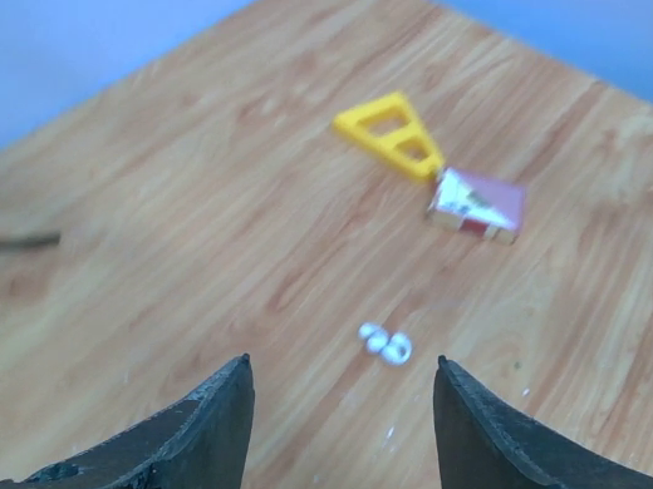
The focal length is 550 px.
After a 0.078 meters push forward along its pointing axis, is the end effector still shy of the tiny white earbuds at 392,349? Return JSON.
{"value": true}

